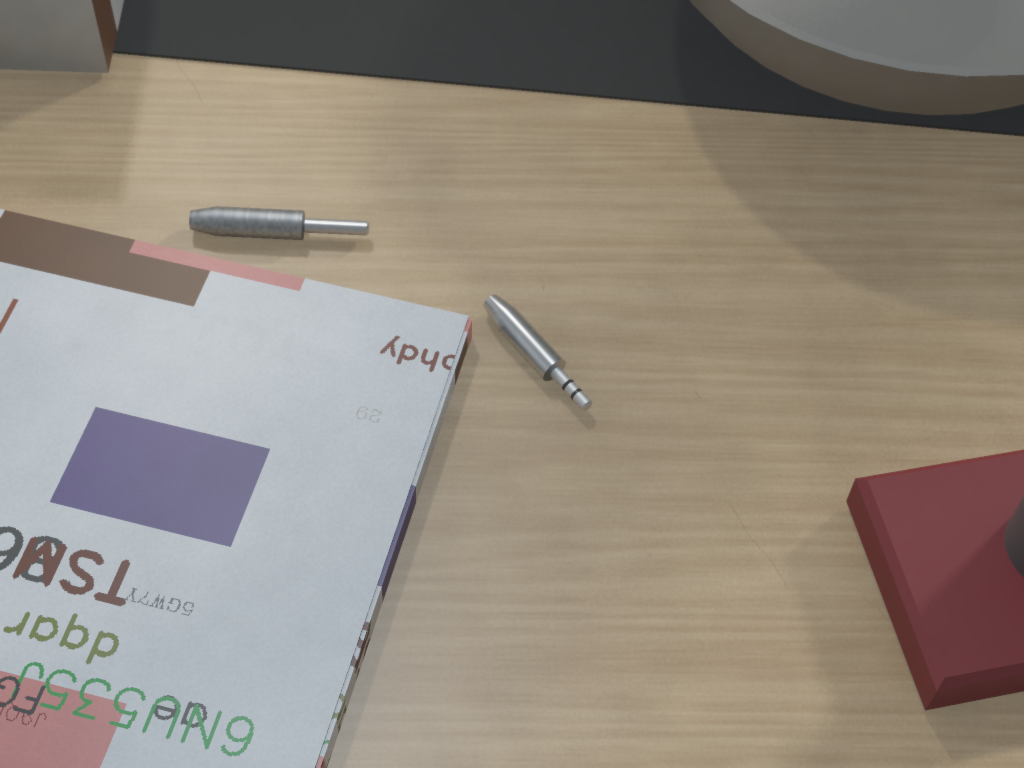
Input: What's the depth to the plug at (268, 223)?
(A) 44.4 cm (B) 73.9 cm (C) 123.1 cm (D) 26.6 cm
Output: A
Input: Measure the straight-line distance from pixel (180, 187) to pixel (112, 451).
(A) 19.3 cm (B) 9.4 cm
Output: B
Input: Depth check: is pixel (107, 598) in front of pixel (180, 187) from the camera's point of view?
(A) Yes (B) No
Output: A
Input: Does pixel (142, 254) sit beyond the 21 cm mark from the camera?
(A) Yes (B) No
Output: A
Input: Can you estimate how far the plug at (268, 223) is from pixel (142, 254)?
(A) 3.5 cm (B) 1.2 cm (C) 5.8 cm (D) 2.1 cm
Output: A
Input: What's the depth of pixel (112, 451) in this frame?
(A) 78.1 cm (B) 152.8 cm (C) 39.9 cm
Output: C
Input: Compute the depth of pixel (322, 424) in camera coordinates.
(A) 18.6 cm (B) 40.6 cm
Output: B
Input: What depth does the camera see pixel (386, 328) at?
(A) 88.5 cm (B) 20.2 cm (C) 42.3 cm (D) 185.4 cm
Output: C
